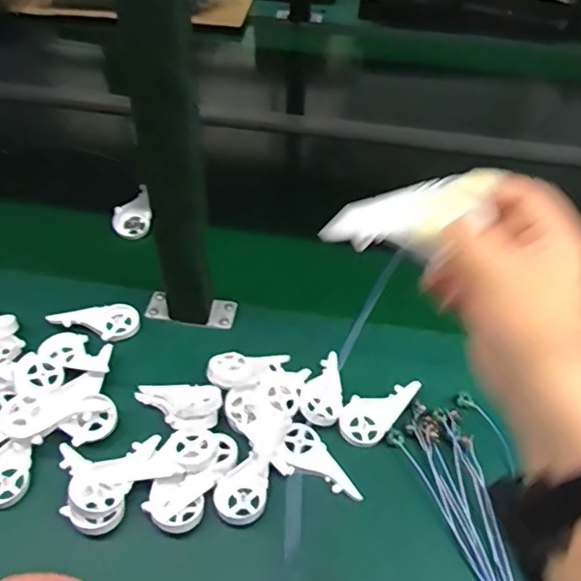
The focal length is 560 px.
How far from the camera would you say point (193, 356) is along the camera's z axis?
1.980 ft

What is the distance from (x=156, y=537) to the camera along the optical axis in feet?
1.53

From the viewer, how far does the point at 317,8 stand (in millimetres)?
1252

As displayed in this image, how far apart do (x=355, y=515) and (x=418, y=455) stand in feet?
0.41

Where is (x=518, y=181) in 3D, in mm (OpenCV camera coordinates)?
(136, -65, 331)

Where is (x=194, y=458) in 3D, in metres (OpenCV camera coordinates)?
(-0.084, 0.148, 0.489)

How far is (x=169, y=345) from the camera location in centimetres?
61.2

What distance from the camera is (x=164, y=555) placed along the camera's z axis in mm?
461

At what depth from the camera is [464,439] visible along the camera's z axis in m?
0.54

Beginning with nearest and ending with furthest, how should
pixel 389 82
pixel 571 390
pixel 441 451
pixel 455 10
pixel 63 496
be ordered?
pixel 571 390 → pixel 63 496 → pixel 441 451 → pixel 455 10 → pixel 389 82

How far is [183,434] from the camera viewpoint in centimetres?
51.2

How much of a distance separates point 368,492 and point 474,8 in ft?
3.54

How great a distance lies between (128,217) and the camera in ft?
2.44

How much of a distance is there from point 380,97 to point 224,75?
1.309 ft

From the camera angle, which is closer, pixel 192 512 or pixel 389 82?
pixel 192 512

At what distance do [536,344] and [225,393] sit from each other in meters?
0.34

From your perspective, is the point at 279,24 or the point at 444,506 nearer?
the point at 444,506

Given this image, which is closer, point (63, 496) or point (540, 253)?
point (540, 253)

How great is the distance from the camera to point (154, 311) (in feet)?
2.10

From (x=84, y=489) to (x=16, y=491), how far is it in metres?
0.07

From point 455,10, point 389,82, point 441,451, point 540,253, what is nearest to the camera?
point 540,253

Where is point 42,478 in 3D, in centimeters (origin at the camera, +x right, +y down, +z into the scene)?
(-22.0, 16.6, 49.2)

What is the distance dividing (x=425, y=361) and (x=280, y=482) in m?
0.22
